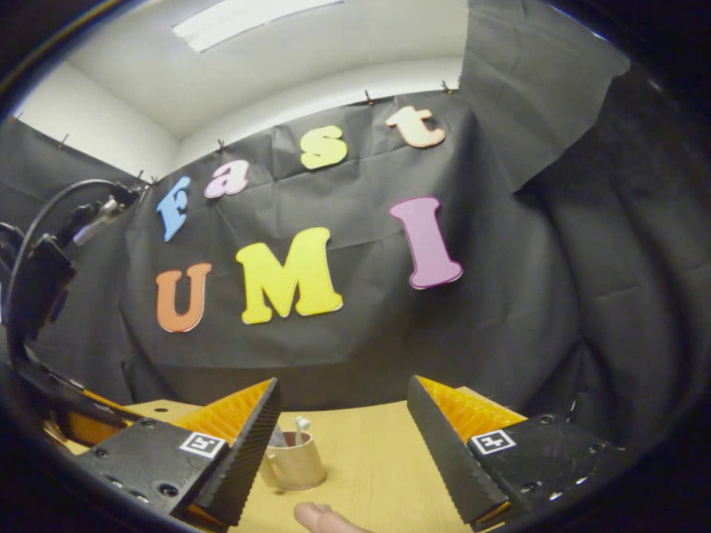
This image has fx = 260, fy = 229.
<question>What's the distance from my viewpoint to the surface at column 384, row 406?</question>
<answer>~596 mm</answer>
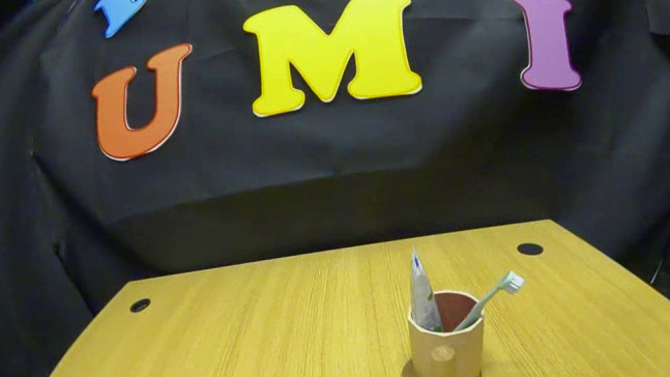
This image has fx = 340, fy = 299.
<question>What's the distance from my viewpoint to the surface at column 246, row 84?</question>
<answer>~499 mm</answer>
